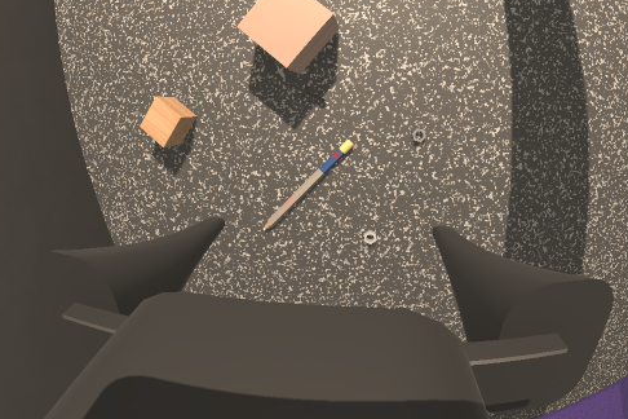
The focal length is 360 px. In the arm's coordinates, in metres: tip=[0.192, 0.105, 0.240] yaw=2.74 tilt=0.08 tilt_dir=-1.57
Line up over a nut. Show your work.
Nut: at (372, 239)
Where the gripper would land: (355, 147)
Gap right in the image ≈ 0.022 m
Gap up in the image ≈ -0.099 m
Image right, in the arm's axes = (cos(yaw), sin(yaw)) = (cos(2.74), sin(2.74)) = (-0.920, 0.391)
Image up, in the arm's axes = (-sin(yaw), cos(yaw)) = (-0.391, -0.920)
Move = gap right × image right + gap up × image up = 0.022 × (-0.920, 0.391) + (-0.099) × (-0.391, -0.920) = (0.018, 0.100) m
Goal = tip + move = (0.192, 0.105) + (0.018, 0.100) = (0.210, 0.205) m
Length of the move = √(0.018² + 0.100²) = 0.102 m
Lined up before moving (within 0.02 m)? 0.102 ≥ 0.02, so no
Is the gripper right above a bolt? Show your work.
Bolt: at (313, 95)
Where the gripper would land: (355, 147)
Gap right in the image ≈ -0.045 m
Gap up in the image ≈ 0.054 m
Image right, in the arm's axes = (cos(yaw), sin(yaw)) = (cos(2.74), sin(2.74)) = (-0.920, 0.391)
Image up, in the arm's axes = (-sin(yaw), cos(yaw)) = (-0.391, -0.920)
Move = gap right × image right + gap up × image up = -0.045 × (-0.920, 0.391) + 0.054 × (-0.391, -0.920) = (0.020, -0.067) m
Goal = tip + move = (0.192, 0.105) + (0.020, -0.067) = (0.212, 0.038) m
Length of the move = √(0.020² + (-0.067)²) = 0.070 m
Lined up (within 0.02 m)? 0.070 ≥ 0.02, so no
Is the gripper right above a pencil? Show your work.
Pencil: at (309, 182)
Where the gripper would land: (355, 147)
Gap right in the image ≈ -0.047 m
Gap up in the image ≈ -0.038 m
Image right, in the arm's axes = (cos(yaw), sin(yaw)) = (cos(2.74), sin(2.74)) = (-0.920, 0.391)
Image up, in the arm's axes = (-sin(yaw), cos(yaw)) = (-0.391, -0.920)
Move = gap right × image right + gap up × image up = -0.047 × (-0.920, 0.391) + (-0.038) × (-0.391, -0.920) = (0.058, 0.017) m
Goal = tip + move = (0.192, 0.105) + (0.058, 0.017) = (0.250, 0.122) m
Length of the move = √(0.058² + 0.017²) = 0.060 m
Lined up (within 0.02 m)? 0.060 ≥ 0.02, so no
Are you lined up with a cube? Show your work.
Cube: at (290, 25)
Where the gripper would land: (355, 147)
Gap right in the image ≈ -0.059 m
Gap up in the image ≈ 0.114 m
Image right, in the arm's axes = (cos(yaw), sin(yaw)) = (cos(2.74), sin(2.74)) = (-0.920, 0.391)
Image up, in the arm's axes = (-sin(yaw), cos(yaw)) = (-0.391, -0.920)
Move = gap right × image right + gap up × image up = -0.059 × (-0.920, 0.391) + 0.114 × (-0.391, -0.920) = (0.010, -0.128) m
Goal = tip + move = (0.192, 0.105) + (0.010, -0.128) = (0.202, -0.023) m
Length of the move = √(0.010² + (-0.128)²) = 0.128 m
Lined up (within 0.02 m)? 0.128 ≥ 0.02, so no
